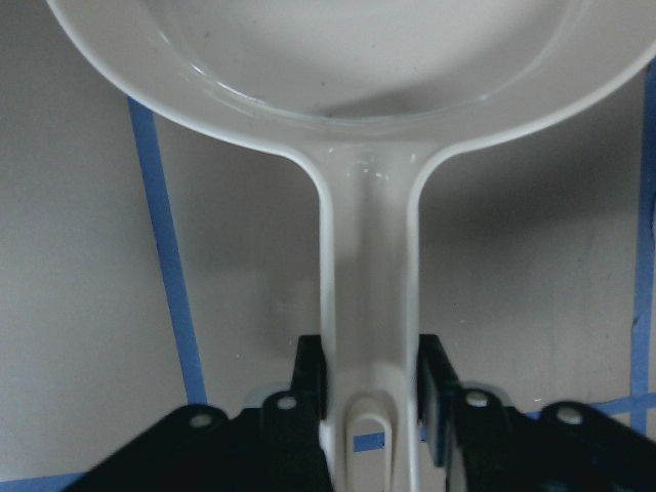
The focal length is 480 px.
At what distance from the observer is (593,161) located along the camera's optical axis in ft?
0.761

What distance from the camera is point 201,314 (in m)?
0.235

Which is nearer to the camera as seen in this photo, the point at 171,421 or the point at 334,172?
the point at 171,421

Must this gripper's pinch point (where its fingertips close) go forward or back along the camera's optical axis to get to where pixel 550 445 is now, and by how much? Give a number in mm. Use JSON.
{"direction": "back", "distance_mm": 58}

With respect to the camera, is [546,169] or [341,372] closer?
[341,372]

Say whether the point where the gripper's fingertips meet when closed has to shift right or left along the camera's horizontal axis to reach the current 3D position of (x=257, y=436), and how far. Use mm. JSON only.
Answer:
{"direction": "left", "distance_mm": 28}

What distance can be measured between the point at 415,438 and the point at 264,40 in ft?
0.518

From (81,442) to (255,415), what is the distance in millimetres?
190

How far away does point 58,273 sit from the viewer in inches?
8.87

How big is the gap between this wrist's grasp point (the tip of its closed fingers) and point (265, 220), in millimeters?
95

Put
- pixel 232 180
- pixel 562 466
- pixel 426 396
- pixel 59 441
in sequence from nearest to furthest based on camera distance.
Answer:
pixel 562 466, pixel 426 396, pixel 232 180, pixel 59 441

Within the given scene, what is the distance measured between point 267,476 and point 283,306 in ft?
0.527

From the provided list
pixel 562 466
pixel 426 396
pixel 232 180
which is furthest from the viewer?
pixel 232 180

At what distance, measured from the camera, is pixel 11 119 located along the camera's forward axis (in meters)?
0.209

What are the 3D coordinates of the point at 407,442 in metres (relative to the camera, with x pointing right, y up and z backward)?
(0.023, -0.063, -0.152)

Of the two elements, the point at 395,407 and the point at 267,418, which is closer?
the point at 267,418

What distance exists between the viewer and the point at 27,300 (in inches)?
8.94

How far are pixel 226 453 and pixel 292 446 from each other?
2.4 centimetres

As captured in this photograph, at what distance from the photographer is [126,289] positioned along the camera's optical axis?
0.230 m

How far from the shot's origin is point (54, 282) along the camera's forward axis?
22.6cm

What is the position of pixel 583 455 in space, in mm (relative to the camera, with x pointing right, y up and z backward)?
(50, -42, -96)

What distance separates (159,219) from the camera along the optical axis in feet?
0.733

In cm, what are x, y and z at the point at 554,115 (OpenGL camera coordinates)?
(6.6, 3.9, -14.4)

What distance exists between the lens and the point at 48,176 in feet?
0.707

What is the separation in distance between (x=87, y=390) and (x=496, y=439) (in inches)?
8.55

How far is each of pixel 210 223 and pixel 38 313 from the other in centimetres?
9.4

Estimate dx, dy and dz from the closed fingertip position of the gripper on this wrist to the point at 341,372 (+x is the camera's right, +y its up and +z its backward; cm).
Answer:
(-1.0, -0.2, 0.6)
